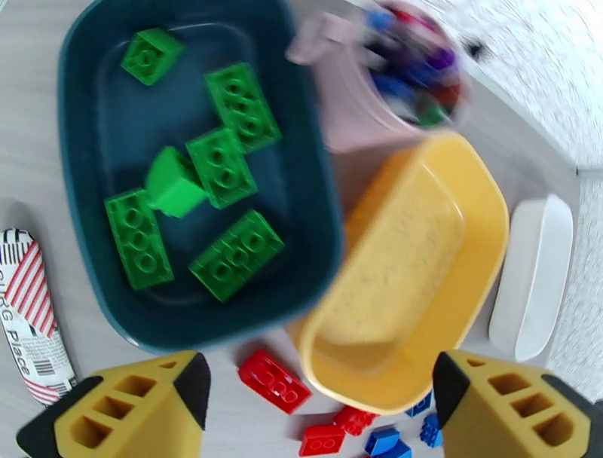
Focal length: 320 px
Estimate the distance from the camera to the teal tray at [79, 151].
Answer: From where the picture was taken, the teal tray at [79, 151] is about 6.0 inches away.
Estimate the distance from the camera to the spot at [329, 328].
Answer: From where the picture was taken, the spot at [329, 328] is about 11.0 inches away.
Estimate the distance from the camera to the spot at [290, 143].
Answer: From where the picture was taken, the spot at [290, 143] is about 8.9 inches away.
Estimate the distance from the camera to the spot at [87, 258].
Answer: From where the picture was taken, the spot at [87, 258] is about 5.6 inches away.
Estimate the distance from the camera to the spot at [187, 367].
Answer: From where the picture was taken, the spot at [187, 367] is about 3.0 inches away.
